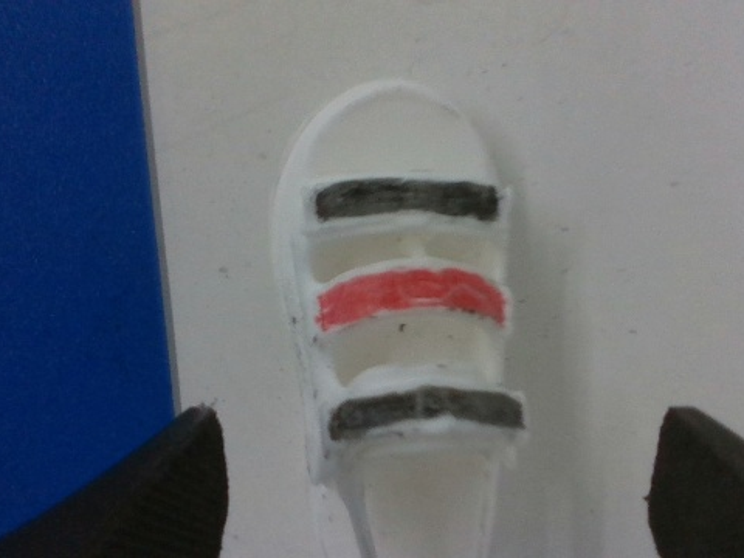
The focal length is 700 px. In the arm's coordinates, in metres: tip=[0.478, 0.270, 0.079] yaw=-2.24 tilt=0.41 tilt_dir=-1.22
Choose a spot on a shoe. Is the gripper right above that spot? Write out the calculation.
Shoe: pixel (400, 303)
Where the gripper would land: (405, 440)
Error right in the picture ≈ 0.000 m
Error up in the picture ≈ 0.028 m
Picture right, in the arm's axes = (cos(yaw), sin(yaw)) = (cos(-2.24), sin(-2.24)) = (-0.620, -0.784)
Picture up, in the arm's axes = (-sin(yaw), cos(yaw)) = (0.784, -0.620)
Move = error right × picture right + error up × picture up = 0.000 × (-0.620, -0.784) + 0.028 × (0.784, -0.620) = (0.022, -0.017) m
Target = tip + move = (0.478, 0.270) + (0.022, -0.017) = (0.500, 0.253) m
Distance to move = √(0.022² + (-0.017)²) = 0.028 m
Lined up (within 0.02 m)? 0.028 ≥ 0.02, so no
